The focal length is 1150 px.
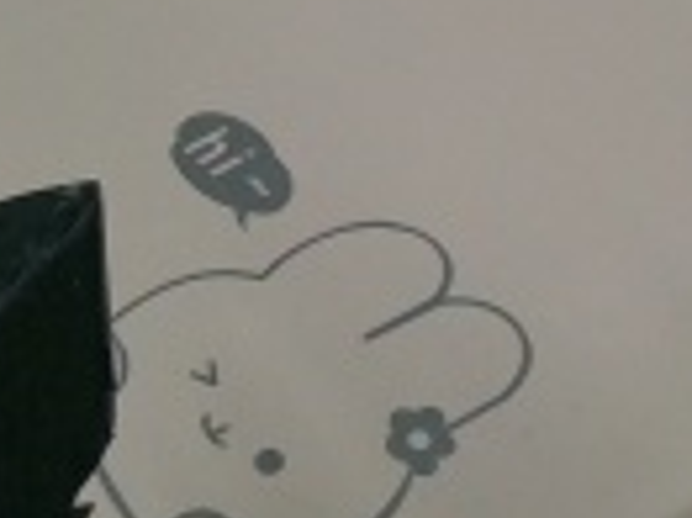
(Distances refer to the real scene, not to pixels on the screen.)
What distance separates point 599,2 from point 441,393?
0.390 feet

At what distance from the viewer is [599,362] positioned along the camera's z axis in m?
0.20

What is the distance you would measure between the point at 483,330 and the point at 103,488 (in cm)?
6.7

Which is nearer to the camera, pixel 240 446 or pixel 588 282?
pixel 240 446

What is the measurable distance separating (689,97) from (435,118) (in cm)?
5.6

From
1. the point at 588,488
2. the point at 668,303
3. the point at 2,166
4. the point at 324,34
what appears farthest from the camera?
the point at 324,34

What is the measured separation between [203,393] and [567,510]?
0.201ft

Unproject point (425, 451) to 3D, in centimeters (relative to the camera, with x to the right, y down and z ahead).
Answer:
(1.3, 3.0, 18.5)

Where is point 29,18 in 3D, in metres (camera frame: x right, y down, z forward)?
(-0.071, -0.054, 0.260)

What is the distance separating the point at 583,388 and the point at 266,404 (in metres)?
0.05

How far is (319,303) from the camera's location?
20.5 cm

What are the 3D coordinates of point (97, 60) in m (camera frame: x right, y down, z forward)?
(-0.053, -0.043, 0.251)

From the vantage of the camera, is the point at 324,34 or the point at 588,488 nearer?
the point at 588,488

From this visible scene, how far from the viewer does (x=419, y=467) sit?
18.3cm

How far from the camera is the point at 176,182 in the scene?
0.739 ft

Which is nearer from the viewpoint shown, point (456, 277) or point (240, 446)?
point (240, 446)

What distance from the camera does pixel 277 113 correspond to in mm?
238

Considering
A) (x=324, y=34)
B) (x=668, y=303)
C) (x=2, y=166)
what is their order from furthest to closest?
(x=324, y=34) → (x=2, y=166) → (x=668, y=303)

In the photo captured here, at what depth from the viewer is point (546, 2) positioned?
0.870ft

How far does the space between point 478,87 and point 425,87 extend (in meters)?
0.01

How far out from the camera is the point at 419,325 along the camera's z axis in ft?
0.66

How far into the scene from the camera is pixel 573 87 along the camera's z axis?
245 millimetres

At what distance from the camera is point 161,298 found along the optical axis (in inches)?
8.11
